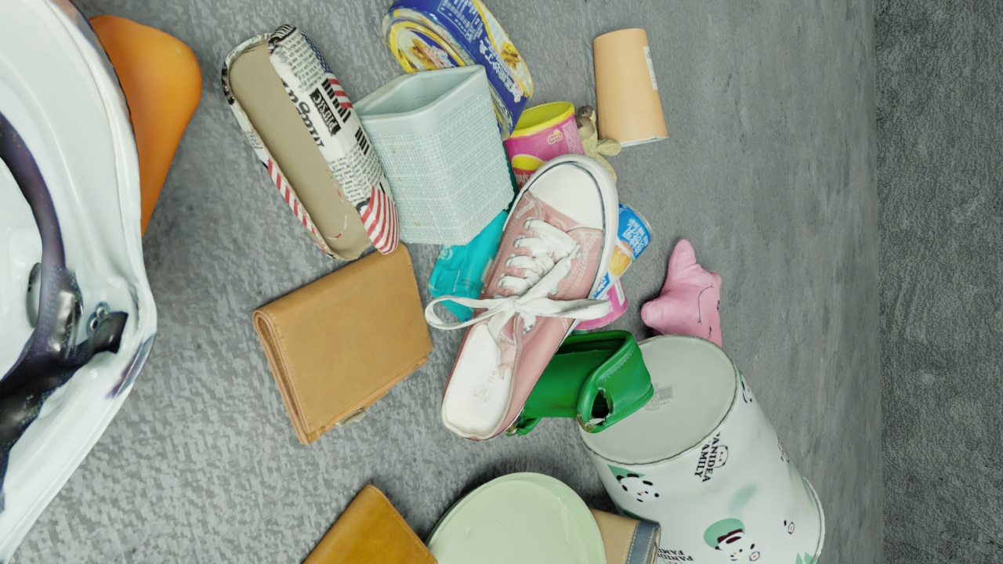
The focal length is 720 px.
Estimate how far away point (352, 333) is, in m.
0.510
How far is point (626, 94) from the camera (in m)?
0.771
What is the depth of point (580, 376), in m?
0.651
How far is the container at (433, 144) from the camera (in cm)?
54.7
